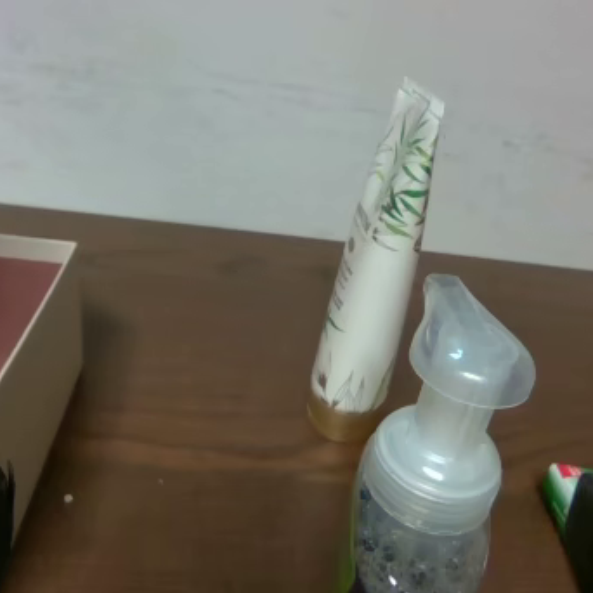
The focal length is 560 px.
To be level with the white leaf-printed tube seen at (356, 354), the gripper must still advance 21.0 centimeters.
The bottle seen at (429, 469) sits 8.4 centimeters from the gripper's fingertips.
The left/right displacement of the white leaf-printed tube relative to the tool tip is 3.8 centimeters right.
